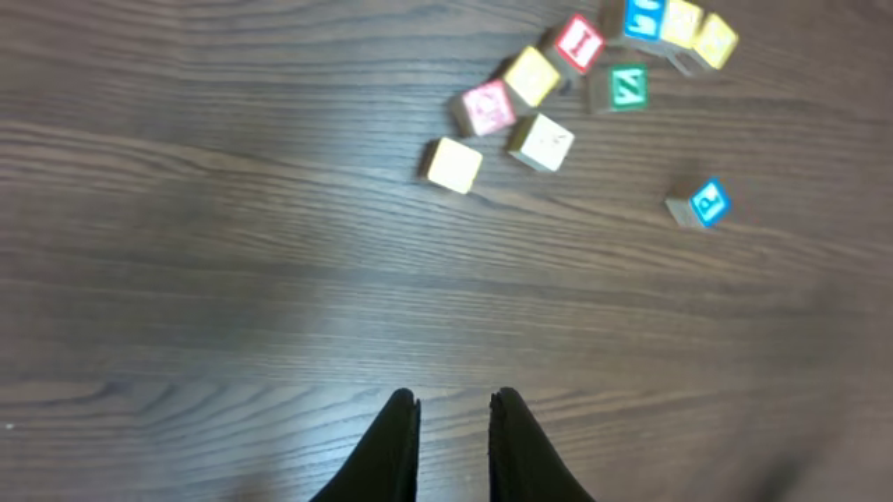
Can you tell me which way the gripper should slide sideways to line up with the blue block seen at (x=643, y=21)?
Right
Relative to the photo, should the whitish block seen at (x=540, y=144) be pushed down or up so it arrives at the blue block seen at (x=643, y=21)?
Up
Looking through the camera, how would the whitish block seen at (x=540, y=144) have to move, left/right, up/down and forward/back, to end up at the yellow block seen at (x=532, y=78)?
0.008 metres left / 0.042 metres up / 0.011 metres back
